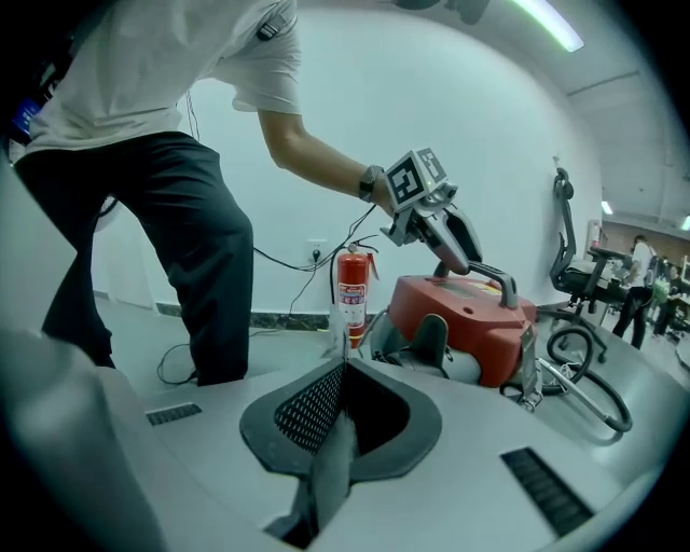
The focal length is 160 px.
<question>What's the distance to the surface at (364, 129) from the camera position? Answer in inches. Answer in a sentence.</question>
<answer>The surface at (364, 129) has a depth from the camera of 21.8 in.</answer>
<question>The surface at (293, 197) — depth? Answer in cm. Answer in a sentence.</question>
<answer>In camera coordinates, the surface at (293, 197) has a depth of 64.9 cm.</answer>
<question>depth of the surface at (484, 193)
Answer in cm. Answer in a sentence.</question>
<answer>The surface at (484, 193) has a depth from the camera of 63.8 cm.</answer>
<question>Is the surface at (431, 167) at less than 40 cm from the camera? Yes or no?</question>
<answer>yes</answer>
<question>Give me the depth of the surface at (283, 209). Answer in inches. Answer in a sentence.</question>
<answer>The surface at (283, 209) appears at a camera distance of 26.0 in.</answer>
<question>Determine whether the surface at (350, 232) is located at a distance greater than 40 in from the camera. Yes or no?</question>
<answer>no</answer>
